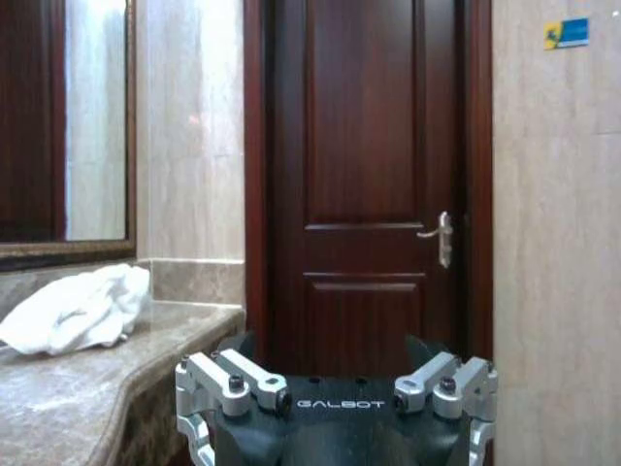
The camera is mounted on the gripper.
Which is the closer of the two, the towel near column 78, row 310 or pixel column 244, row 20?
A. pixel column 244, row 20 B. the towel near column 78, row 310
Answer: B. the towel near column 78, row 310
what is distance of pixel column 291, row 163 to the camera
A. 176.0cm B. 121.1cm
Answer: B. 121.1cm
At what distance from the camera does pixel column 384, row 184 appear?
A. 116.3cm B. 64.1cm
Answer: A. 116.3cm
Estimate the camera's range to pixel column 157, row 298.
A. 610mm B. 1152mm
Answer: B. 1152mm
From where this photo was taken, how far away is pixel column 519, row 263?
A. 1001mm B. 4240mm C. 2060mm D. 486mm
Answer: A. 1001mm
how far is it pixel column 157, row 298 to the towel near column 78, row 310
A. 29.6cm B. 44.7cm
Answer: B. 44.7cm
